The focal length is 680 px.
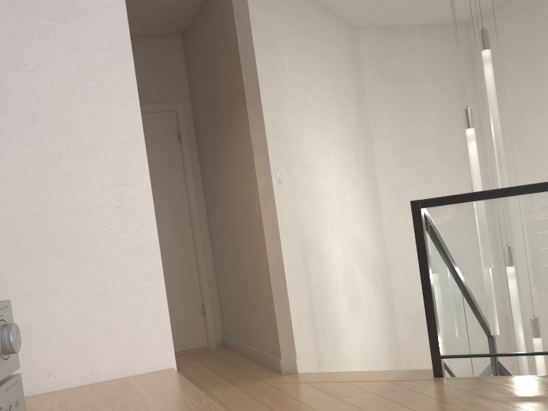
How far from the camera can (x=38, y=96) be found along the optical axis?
1.12 meters

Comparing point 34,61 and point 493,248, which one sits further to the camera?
point 493,248

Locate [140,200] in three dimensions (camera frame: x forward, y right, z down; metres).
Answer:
(1.16, -0.23, -0.01)

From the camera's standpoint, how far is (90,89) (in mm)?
1151

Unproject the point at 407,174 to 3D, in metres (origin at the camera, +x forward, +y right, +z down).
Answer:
(6.56, 1.28, -0.30)

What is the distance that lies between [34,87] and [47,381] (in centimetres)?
48

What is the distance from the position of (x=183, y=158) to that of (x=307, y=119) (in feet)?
4.27

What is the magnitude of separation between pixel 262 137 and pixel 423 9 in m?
2.60

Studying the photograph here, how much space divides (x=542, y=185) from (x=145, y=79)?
3490 mm

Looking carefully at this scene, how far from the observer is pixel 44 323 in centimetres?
110

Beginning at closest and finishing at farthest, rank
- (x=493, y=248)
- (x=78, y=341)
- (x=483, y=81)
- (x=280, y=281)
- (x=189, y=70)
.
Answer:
(x=78, y=341)
(x=493, y=248)
(x=280, y=281)
(x=189, y=70)
(x=483, y=81)

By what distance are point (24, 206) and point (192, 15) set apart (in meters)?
4.60

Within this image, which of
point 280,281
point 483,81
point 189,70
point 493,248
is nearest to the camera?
point 493,248

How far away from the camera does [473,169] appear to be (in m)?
4.73

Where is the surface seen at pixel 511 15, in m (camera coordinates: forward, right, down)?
(6.28, 2.15, -1.71)

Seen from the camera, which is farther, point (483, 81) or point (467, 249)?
point (483, 81)

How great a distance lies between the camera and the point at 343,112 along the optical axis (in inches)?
231

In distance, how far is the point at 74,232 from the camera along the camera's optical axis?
112cm

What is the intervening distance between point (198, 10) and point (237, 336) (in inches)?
101

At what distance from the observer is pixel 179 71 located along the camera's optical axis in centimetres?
591

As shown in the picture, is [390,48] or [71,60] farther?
[390,48]

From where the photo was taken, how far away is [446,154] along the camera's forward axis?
22.0ft

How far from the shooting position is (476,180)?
4725 mm
